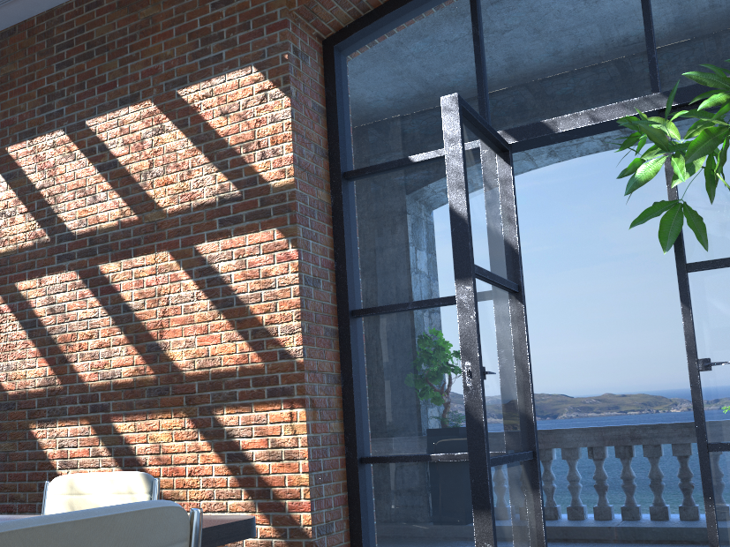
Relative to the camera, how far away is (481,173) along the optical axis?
12.4 ft

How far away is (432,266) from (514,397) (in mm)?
927

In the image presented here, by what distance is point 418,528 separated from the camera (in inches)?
163

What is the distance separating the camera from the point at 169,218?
464 cm

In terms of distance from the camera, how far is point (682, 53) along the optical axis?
3900mm

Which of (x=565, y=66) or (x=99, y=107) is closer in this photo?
(x=565, y=66)

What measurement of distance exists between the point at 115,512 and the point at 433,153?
3.48m

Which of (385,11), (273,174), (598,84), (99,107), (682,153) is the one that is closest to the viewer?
(682,153)

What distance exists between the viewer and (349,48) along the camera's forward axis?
15.8 feet

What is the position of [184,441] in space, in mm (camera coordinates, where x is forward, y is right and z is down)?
(4341, -1018, 950)

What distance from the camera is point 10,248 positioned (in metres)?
5.27

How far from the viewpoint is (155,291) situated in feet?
15.1

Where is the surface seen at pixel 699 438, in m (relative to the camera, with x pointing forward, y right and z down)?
(3.56, 1.52, 0.75)

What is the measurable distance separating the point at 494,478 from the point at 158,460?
6.76ft

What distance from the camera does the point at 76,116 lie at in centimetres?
514

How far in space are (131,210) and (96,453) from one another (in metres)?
1.50

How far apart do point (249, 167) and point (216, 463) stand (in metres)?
1.66

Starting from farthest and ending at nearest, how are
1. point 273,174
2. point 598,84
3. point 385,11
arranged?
1. point 385,11
2. point 273,174
3. point 598,84

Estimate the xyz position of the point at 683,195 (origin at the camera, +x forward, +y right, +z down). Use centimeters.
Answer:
(353, 140, -34)

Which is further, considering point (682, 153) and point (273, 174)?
point (273, 174)

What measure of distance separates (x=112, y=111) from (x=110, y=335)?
1432 millimetres

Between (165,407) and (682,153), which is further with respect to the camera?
(165,407)

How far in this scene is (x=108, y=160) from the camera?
195 inches
